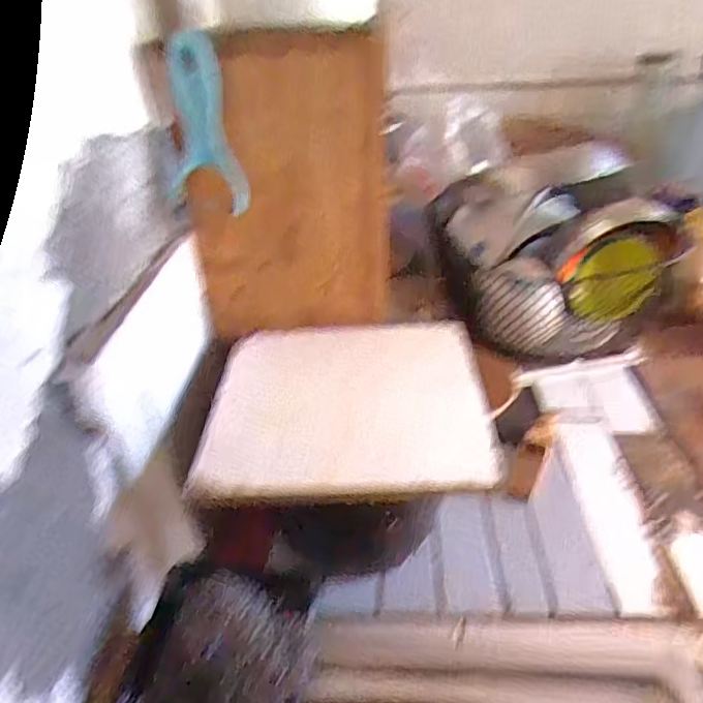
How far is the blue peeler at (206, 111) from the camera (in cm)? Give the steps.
Edges: (173, 34), (179, 199)
Physical size: about 12.6 cm
Apparent size = sqrt((179 - 173)^2 + (199 - 34)^2) = 165 px
Focal length: about 580 px
Distance from the camera = focal length * physical size / apparent size = 580 * 12.6 / 165 = 44.3 cm
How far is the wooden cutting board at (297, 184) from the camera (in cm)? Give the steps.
Edges: (283, 29), (291, 328)
Physical size: about 24.7 cm
Apparent size = sqrt((291 - 283)^2 + (328 - 29)^2) = 299 px
Distance from the camera = focal length * physical size / apparent size = 580 * 24.7 / 299 = 47.9 cm
